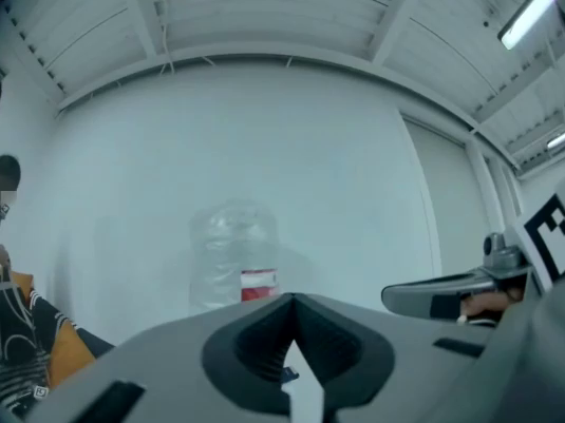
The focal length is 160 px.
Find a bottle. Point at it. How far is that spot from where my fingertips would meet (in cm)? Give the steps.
Where the fingertips would meet: at (306, 288), depth ≈ 11.0 cm
Bottle: at (234, 253), depth ≈ 36.5 cm
Ahead = object depth − fingertip depth = 36.5 − 11.0 = 25.5 cm
Right of the fingertips ≈ -15.5 cm
Down from the fingertips ≈ 3.9 cm
Total distance = √(ahead² + right² + down²) = √(25.5² + (-15.5)² + 3.9²) = 30.1 cm
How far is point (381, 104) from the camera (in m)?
1.097
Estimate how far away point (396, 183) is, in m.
0.870
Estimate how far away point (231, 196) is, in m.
0.702
